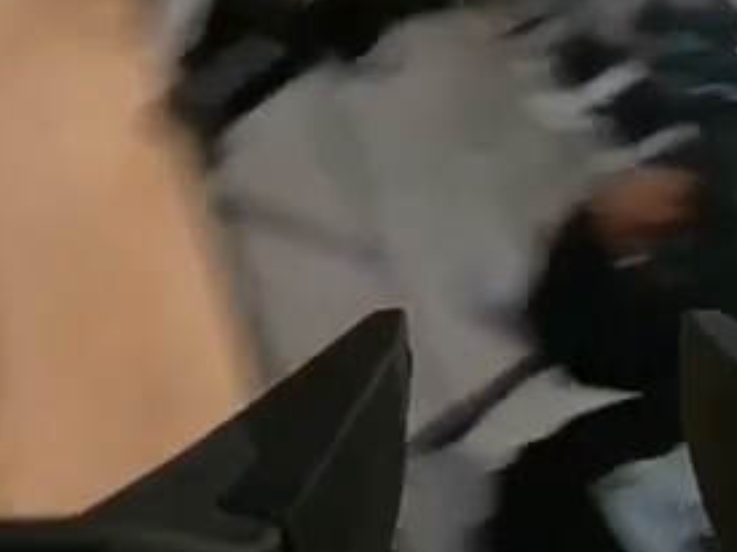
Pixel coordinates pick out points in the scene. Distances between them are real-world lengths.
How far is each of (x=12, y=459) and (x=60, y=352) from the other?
0.063 meters

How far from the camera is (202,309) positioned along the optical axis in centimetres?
52.1

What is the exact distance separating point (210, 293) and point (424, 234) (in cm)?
248.3

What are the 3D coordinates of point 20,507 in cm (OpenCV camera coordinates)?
(-13.2, 8.8, 35.8)

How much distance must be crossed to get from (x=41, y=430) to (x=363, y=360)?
329 mm

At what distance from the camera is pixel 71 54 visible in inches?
22.11

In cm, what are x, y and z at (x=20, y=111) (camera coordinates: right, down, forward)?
(-18.8, -9.1, 49.0)

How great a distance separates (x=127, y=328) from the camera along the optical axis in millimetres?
462

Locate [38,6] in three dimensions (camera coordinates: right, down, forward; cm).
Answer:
(-20.7, -17.2, 56.2)

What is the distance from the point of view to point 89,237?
478 millimetres

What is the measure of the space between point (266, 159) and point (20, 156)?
1.997 meters

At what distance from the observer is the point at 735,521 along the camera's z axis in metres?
0.088

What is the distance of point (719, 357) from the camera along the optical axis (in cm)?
8.9

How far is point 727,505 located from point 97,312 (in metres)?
0.399

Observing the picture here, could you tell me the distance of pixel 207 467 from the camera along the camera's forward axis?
69mm

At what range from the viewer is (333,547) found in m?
0.072

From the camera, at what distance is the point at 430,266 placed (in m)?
2.906
